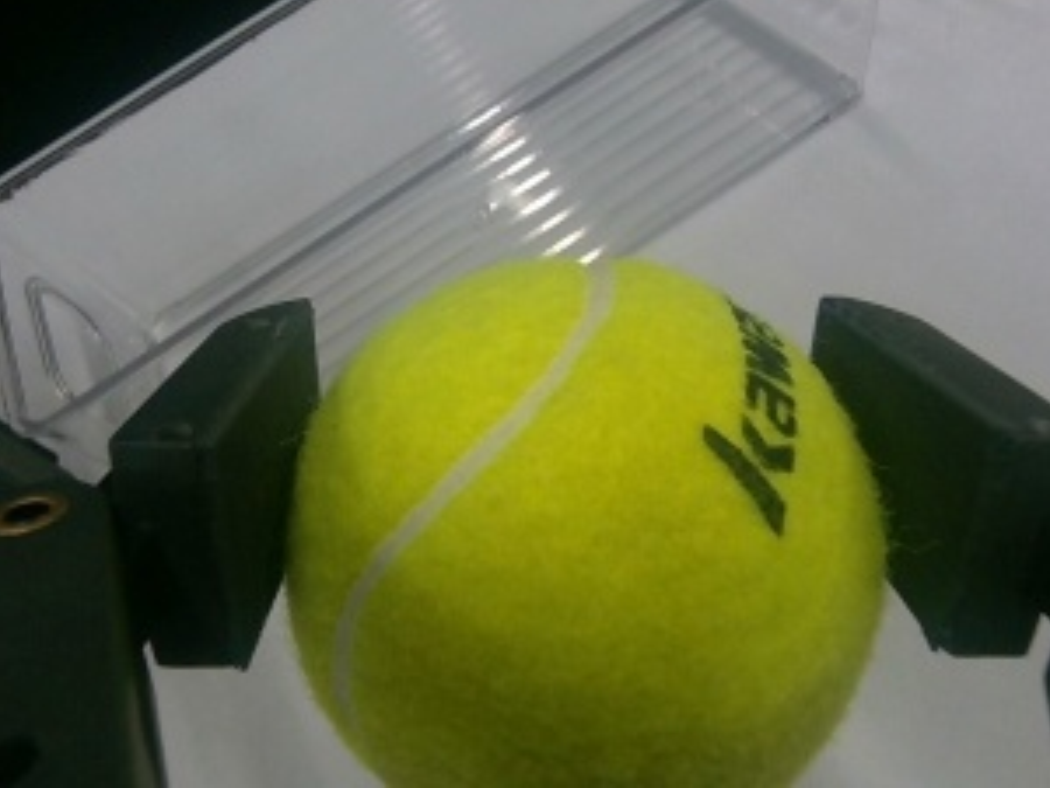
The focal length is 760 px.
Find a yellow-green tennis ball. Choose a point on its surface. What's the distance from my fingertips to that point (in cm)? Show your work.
Where the fingertips would meet: pixel (569, 411), depth ≈ 11.2 cm
Yellow-green tennis ball: pixel (586, 534), depth ≈ 6.5 cm
Forward = object depth − fingertip depth = 6.5 − 11.2 = -4.7 cm
Right of the fingertips ≈ -0.2 cm
Down from the fingertips ≈ 0.8 cm
Total distance = √(forward² + right² + down²) = √((-4.7)² + (-0.2)² + 0.8²) = 4.8 cm
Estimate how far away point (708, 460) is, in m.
0.068
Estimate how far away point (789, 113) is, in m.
0.252
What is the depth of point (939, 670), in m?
0.165
